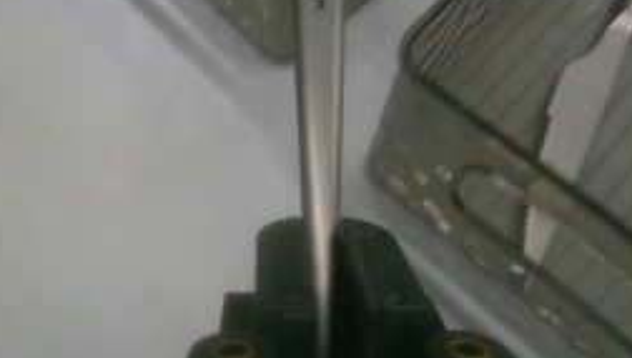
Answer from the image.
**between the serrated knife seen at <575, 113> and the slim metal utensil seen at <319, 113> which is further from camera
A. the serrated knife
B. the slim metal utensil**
A

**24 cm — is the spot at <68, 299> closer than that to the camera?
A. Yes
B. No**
A

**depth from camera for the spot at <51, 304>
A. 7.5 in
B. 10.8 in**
A

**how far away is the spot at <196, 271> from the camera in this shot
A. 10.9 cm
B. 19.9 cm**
B

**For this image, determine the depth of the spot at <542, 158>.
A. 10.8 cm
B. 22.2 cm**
B

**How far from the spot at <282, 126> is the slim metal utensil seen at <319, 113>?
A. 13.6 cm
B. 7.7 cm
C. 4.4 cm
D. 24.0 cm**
A

